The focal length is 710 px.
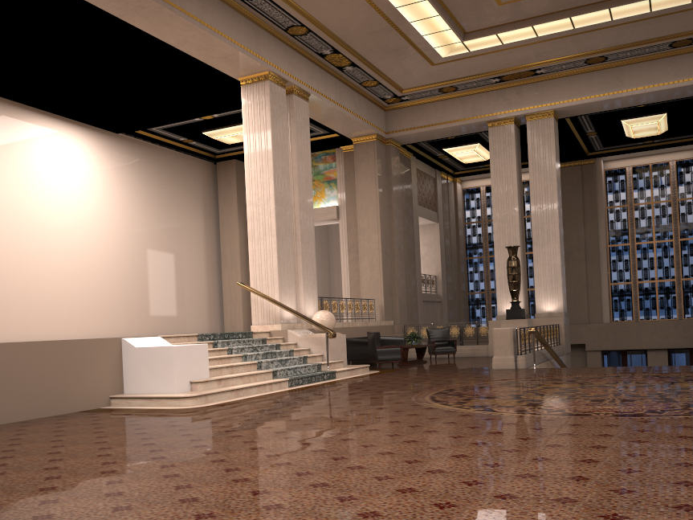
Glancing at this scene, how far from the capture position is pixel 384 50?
55.3 feet

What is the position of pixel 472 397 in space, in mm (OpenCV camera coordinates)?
(1602, 1743, 8893)

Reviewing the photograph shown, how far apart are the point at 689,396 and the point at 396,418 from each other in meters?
3.45

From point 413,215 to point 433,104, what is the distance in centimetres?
381

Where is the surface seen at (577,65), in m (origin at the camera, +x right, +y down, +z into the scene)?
(5.78, -4.83, 18.31)

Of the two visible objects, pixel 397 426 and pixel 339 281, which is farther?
pixel 339 281

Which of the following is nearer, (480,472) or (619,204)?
(480,472)

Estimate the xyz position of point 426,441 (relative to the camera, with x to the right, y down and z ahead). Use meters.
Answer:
(0.65, 1.47, 5.63)

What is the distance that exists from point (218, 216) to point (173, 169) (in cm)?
241

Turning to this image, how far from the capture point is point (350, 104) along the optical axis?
1860cm

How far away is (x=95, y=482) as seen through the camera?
4574 mm

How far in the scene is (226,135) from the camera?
19542 mm

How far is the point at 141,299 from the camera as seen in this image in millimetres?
19116

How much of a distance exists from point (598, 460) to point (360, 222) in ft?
52.4

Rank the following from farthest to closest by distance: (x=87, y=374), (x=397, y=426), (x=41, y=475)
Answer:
(x=87, y=374) → (x=397, y=426) → (x=41, y=475)

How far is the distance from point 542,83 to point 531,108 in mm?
668

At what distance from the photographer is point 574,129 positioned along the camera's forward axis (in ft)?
70.6

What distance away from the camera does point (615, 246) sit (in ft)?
82.0

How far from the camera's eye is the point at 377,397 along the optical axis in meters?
9.36

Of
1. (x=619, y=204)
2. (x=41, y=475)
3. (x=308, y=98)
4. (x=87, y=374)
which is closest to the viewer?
(x=41, y=475)

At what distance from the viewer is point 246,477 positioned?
4542 millimetres

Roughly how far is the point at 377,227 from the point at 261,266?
5.92 meters
